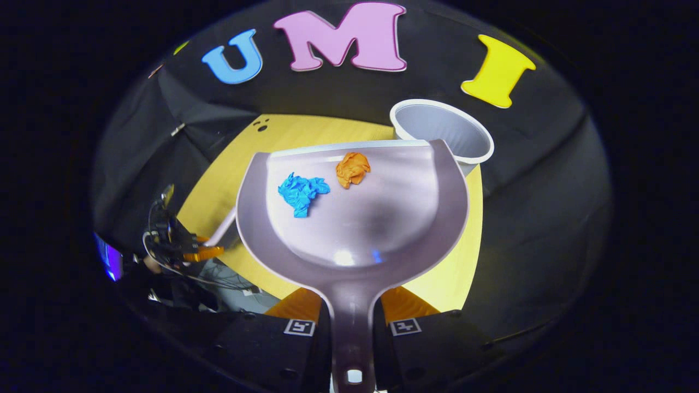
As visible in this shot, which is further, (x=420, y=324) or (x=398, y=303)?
(x=398, y=303)

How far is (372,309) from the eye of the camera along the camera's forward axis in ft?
0.29

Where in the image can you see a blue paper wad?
(301,192)

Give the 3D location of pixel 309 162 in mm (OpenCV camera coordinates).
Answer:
(-43, -46, 175)

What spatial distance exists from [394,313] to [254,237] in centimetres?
12.3

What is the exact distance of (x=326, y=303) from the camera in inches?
3.69

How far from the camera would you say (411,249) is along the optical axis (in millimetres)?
137

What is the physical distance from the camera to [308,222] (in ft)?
0.52

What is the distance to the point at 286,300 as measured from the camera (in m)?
0.09

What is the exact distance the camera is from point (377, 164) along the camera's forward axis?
170mm

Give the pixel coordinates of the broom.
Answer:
[223,230]

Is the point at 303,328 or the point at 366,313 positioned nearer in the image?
the point at 303,328

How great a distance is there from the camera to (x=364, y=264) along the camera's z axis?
0.14 meters

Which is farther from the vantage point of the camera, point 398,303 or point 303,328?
point 398,303

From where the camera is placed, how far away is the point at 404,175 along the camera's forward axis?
0.543ft

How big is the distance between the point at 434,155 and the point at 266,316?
20.6 cm

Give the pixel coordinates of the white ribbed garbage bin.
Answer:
(444,130)

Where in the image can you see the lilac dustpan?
[360, 229]

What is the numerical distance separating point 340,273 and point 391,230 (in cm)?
6.1

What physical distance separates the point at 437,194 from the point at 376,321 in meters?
0.14

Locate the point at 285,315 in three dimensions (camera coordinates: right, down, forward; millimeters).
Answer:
(-37, 75, 75)

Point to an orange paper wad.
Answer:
(352, 167)
